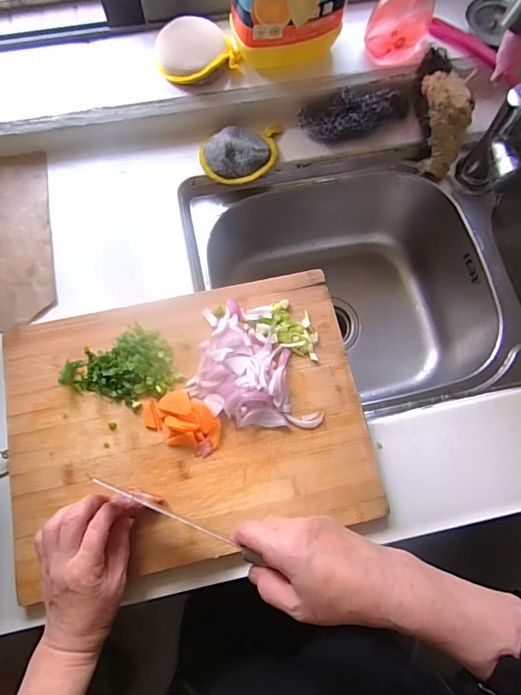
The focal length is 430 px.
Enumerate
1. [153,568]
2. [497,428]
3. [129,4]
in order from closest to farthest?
[153,568] → [497,428] → [129,4]

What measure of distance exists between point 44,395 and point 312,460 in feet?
1.029

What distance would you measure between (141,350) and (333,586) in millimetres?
315

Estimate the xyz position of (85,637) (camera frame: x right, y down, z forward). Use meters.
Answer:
(-0.150, 0.248, 0.365)

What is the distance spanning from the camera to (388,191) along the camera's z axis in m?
0.674

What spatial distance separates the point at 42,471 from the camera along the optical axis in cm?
46.4

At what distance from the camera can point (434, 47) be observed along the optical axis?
1.982 ft

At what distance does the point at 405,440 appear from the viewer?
1.673 feet

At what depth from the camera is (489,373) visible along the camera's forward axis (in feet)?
1.835

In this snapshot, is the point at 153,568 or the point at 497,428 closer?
the point at 153,568

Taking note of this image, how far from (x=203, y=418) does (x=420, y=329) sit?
462 millimetres

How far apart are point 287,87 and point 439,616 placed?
2.085 ft

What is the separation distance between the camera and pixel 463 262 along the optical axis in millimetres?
651

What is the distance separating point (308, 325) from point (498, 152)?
35.4 cm

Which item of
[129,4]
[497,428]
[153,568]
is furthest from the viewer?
[129,4]

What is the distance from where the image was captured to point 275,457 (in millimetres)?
477

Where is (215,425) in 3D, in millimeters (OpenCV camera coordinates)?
(-50, 86, 474)

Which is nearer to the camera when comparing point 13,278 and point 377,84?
point 13,278

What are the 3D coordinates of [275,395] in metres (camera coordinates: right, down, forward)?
(0.017, 0.054, 0.478)

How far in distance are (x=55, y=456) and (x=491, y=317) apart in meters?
0.588

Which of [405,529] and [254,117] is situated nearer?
[405,529]

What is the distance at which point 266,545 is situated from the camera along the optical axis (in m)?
0.322

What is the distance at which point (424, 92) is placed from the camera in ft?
1.933
